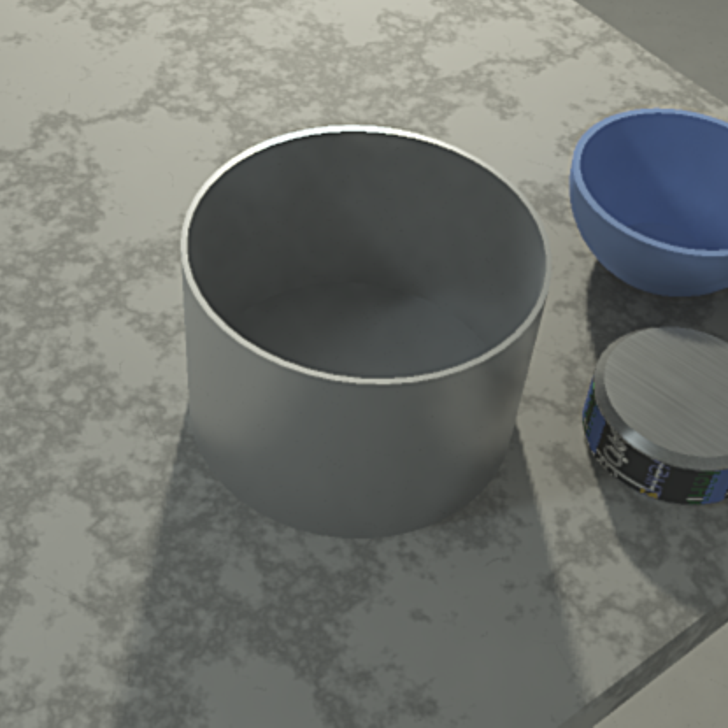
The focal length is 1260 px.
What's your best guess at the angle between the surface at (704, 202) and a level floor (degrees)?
51 deg
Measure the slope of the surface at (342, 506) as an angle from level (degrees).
90 deg
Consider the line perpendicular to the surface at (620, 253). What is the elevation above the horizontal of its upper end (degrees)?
12 deg
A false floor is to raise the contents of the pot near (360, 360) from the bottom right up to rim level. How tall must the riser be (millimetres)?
99 millimetres
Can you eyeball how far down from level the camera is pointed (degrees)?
49 deg
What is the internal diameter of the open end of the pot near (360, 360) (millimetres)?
150 millimetres
